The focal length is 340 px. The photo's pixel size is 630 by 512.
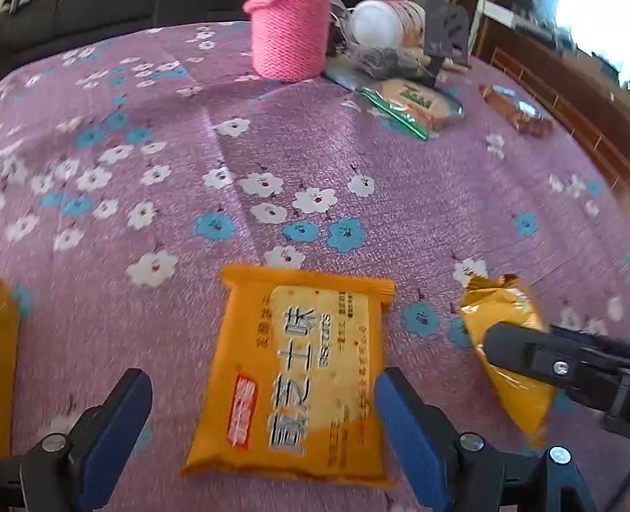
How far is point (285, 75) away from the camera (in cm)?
31.0

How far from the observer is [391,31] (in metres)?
0.39

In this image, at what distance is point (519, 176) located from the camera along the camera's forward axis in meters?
0.27

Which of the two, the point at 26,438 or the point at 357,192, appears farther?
the point at 357,192

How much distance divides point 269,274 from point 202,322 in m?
0.04

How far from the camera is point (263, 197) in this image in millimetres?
203

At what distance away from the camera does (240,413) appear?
114 mm

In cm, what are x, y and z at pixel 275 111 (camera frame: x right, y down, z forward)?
(-2.9, -11.7, 25.8)

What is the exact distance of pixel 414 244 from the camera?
20.1 cm

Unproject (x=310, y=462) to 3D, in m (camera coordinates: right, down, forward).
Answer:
(0.001, 0.075, 0.109)

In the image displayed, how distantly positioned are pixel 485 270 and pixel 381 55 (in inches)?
10.36

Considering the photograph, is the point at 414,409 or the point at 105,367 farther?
the point at 105,367

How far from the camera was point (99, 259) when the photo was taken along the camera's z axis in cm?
15.9

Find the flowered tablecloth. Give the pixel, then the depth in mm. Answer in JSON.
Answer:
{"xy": [169, 150], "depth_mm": 217}

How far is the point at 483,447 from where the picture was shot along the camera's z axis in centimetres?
7.0

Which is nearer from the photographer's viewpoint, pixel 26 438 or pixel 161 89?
pixel 26 438

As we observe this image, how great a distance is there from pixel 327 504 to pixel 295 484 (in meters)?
0.02

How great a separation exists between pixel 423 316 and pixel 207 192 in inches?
5.64
